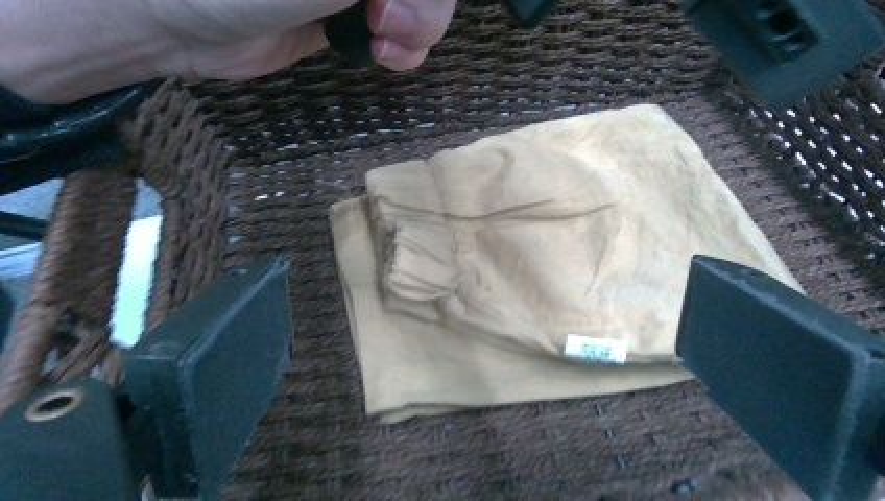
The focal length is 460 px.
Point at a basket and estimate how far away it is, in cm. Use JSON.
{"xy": [255, 151], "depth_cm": 31.4}
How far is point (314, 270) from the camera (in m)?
0.269
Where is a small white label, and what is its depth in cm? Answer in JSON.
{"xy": [585, 349], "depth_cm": 19.5}
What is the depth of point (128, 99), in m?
0.150
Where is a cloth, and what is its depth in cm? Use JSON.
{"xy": [518, 241], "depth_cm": 24.7}
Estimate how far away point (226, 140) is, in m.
0.303
